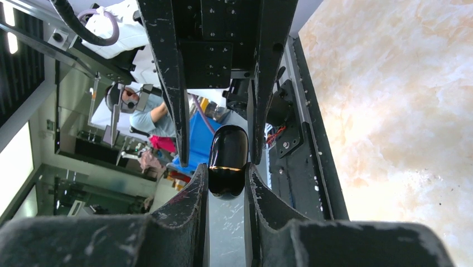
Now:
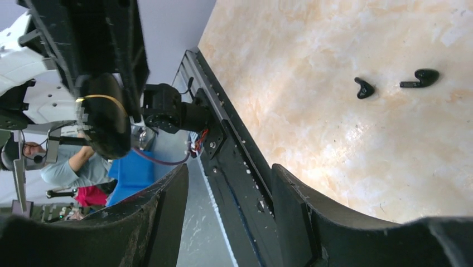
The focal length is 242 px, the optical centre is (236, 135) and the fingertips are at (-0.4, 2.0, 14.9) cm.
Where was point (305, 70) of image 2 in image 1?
[426, 103]
